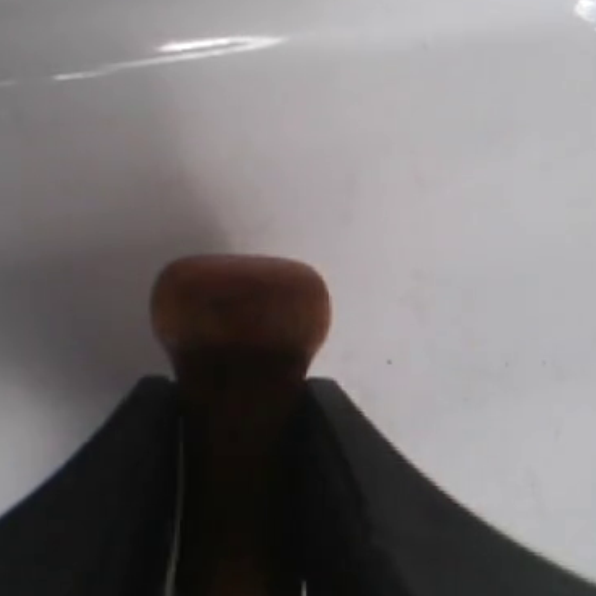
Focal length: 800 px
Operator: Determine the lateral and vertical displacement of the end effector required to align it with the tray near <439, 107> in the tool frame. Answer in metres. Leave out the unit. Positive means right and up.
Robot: 0.041, 0.045
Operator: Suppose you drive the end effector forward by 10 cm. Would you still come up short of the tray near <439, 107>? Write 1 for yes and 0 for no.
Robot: 0
